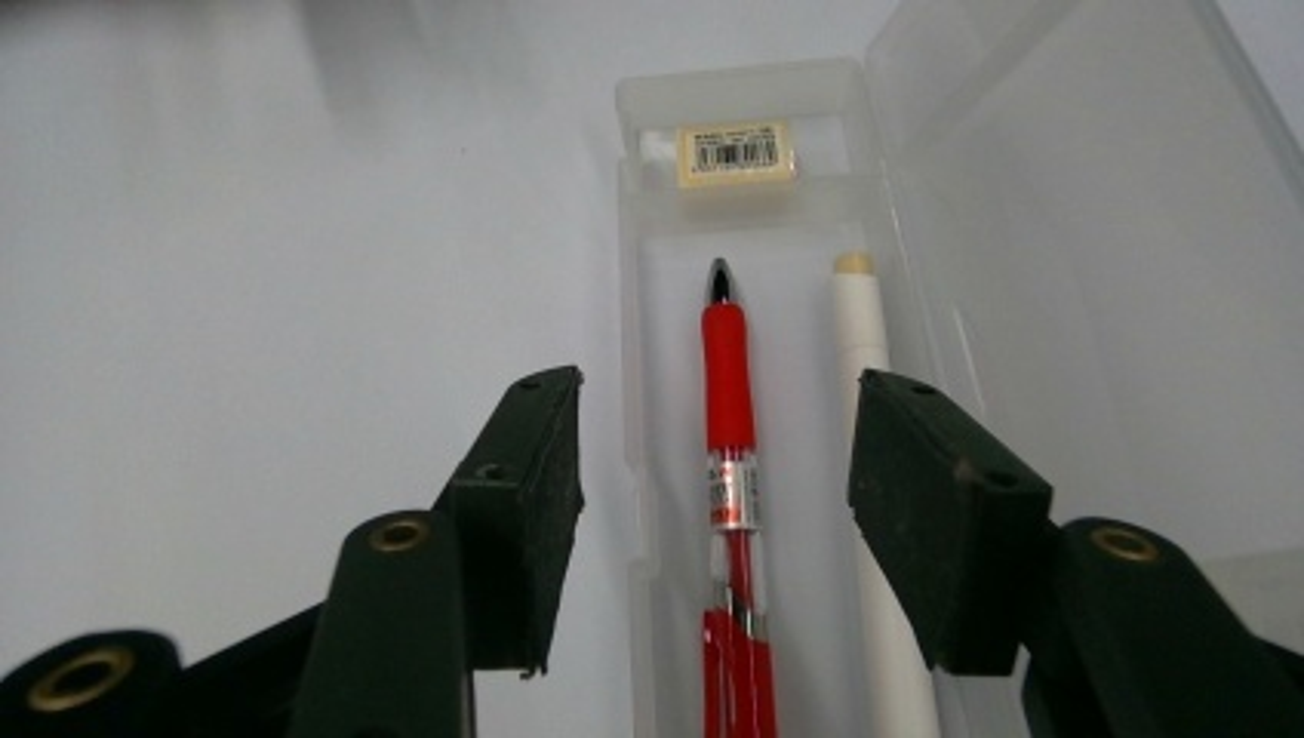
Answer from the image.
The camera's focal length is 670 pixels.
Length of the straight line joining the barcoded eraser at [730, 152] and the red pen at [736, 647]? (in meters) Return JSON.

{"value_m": 0.130}

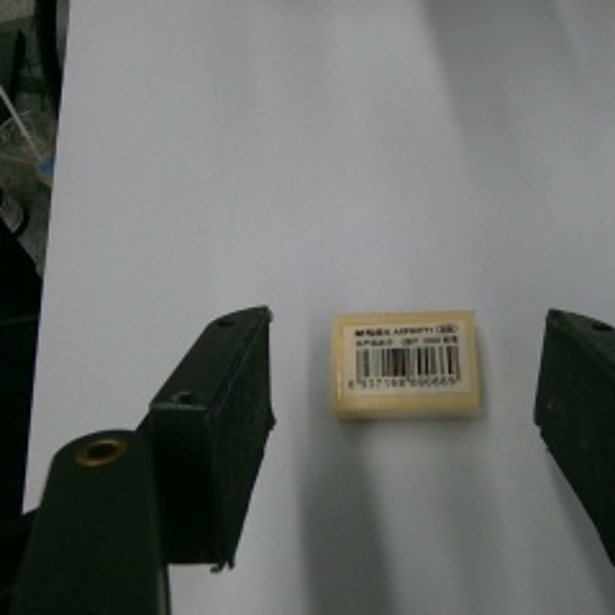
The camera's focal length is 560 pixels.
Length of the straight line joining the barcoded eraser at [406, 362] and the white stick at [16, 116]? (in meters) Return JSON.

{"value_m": 1.144}

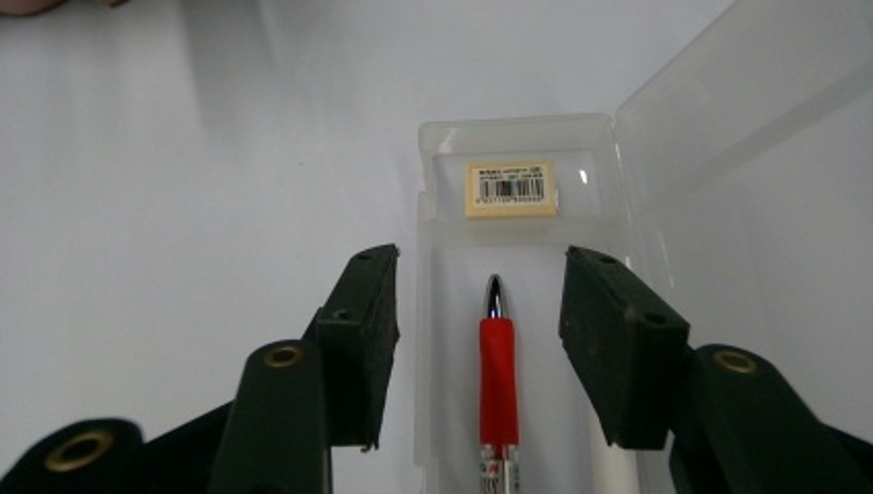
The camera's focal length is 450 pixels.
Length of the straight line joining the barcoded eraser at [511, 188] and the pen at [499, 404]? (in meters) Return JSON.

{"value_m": 0.074}

